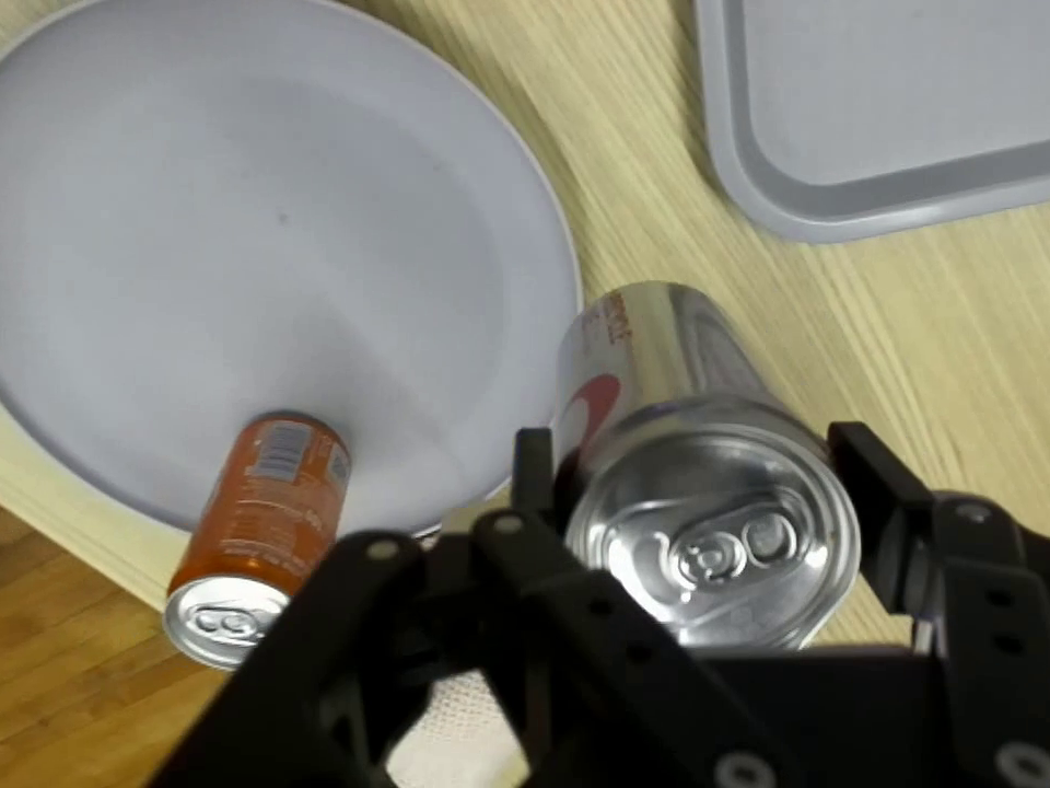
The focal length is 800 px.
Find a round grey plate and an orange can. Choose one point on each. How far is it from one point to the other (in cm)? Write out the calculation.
Round grey plate: pixel (222, 241), depth ≈ 33.3 cm
Orange can: pixel (276, 493), depth ≈ 33.2 cm
Offset across the image ≈ 10.7 cm
Depth offset = 33.3 - 33.2 = 0.1 cm
Distance = √(offset across the image² + depth offset²) = √(10.7² + 0.1²) = 10.7 cm
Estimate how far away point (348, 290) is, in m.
0.348
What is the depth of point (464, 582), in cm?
11.5
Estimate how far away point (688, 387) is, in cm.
15.2
